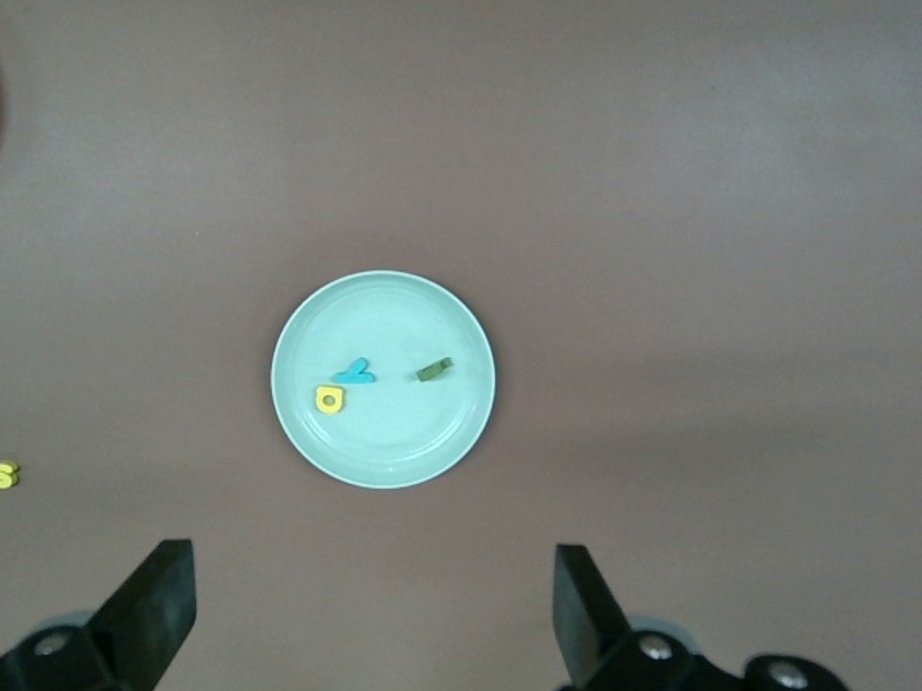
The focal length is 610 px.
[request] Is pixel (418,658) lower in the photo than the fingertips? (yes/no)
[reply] Yes.
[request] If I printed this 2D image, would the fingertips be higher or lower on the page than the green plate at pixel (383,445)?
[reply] Lower.
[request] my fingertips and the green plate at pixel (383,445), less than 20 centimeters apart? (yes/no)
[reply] No.
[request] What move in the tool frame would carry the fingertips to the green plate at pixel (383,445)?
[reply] Left: 2.0 centimeters, then down: 9.1 centimeters, then forward: 40.2 centimeters.
